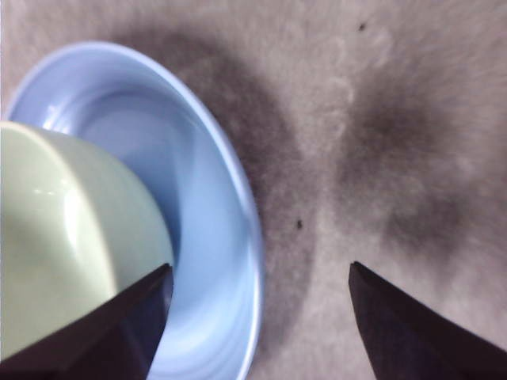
1. Should a centred tool travel away from or towards the left side of the frame to grab the bowl located at 64,209?
towards
2. Sorting detections by x descending, would the blue plate located at 101,93 come after or before an object sitting exactly at the image centre?
after
